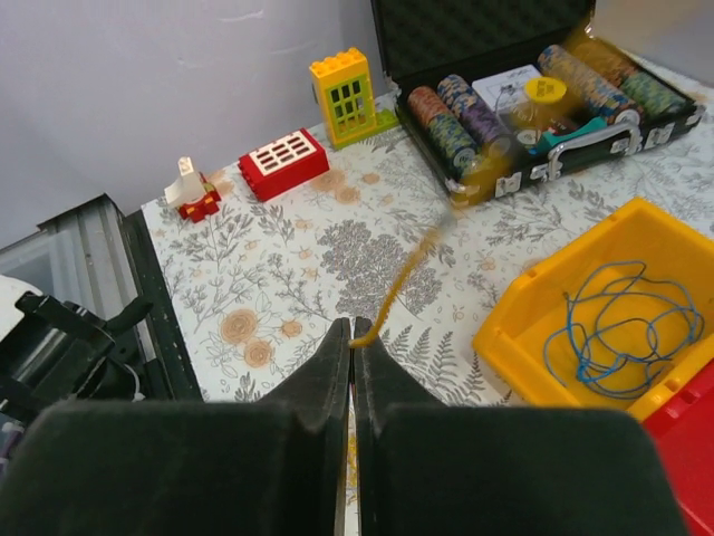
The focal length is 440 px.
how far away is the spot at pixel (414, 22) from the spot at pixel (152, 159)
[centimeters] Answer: 39.3
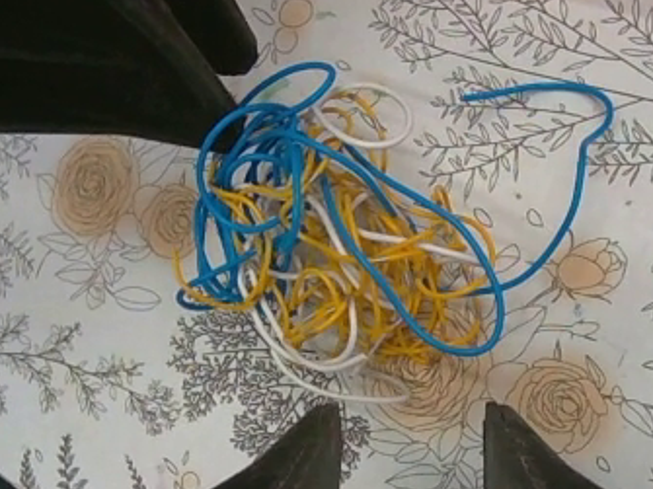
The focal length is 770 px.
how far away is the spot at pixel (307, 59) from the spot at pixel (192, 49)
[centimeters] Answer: 8.5
